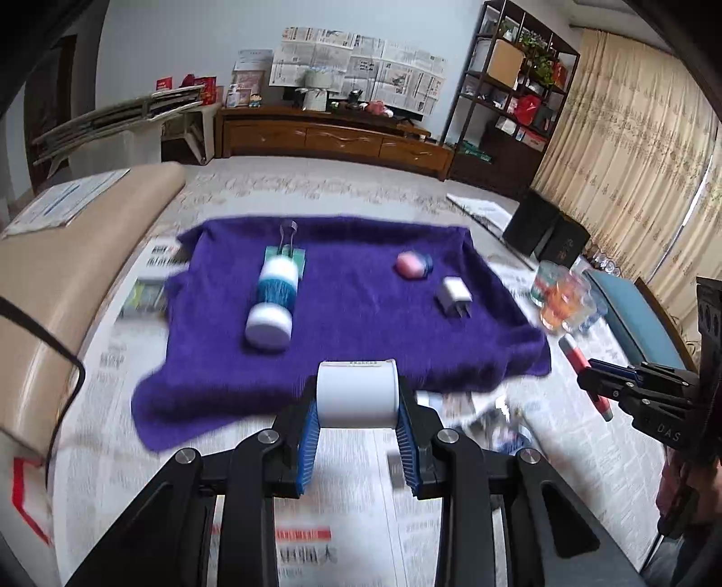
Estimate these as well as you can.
Estimate the white roll at [357, 394]'s real width, not how big it looks in the image. In cm, please. Tell me briefly.
=> The true width of the white roll at [357, 394] is 3.0cm.
How far does the camera sit from the purple cloth? In cm, please. Tell me briefly.
=> The z-distance from the camera to the purple cloth is 25.4cm.
Say the depth of the white roll at [357, 394]. In cm, please. Tell me briefly.
=> The white roll at [357, 394] lies at roughly 9.7cm from the camera.
